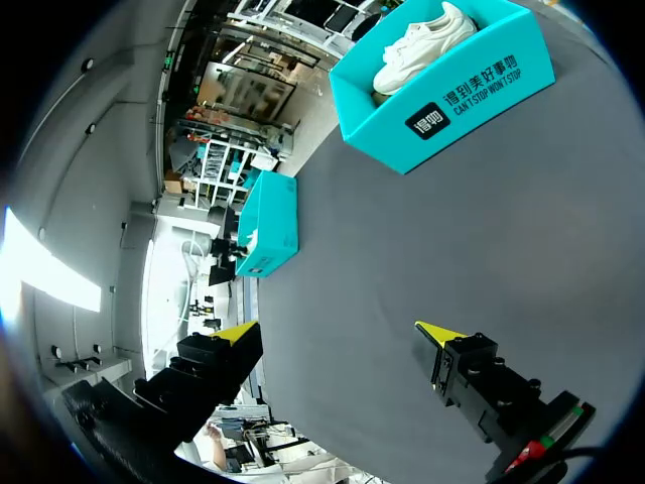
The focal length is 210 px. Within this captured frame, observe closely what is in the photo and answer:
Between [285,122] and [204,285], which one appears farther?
[285,122]

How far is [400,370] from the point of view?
31.1cm

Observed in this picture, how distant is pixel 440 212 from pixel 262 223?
0.516m

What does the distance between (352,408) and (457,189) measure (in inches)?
19.31

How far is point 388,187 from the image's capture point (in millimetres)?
394

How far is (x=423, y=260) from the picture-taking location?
31.5 centimetres

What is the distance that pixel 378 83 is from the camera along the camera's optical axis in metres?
0.352

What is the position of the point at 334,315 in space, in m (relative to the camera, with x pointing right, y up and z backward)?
(-0.010, -0.157, -0.482)

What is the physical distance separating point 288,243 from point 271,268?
0.684 ft

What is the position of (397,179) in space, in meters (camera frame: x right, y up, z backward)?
(0.112, 0.130, -0.376)

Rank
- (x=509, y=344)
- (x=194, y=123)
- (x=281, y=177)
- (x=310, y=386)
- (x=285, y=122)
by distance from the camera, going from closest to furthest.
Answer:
(x=509, y=344) → (x=310, y=386) → (x=281, y=177) → (x=194, y=123) → (x=285, y=122)

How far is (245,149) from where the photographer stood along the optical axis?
2.945 meters

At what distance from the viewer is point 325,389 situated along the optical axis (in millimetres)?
471

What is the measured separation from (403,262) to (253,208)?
30.70 inches

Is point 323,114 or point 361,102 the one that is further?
point 323,114

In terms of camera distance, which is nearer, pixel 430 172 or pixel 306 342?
pixel 430 172

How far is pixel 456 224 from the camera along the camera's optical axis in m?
0.275

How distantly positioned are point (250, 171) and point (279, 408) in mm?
3905

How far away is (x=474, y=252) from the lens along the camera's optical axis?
24.8 centimetres

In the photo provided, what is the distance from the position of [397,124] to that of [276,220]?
0.508 meters

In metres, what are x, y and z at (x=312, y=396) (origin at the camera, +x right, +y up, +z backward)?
(-0.075, -0.439, -0.513)

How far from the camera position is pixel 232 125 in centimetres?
261.7

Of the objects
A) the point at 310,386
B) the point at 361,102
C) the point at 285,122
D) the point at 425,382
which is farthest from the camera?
the point at 285,122
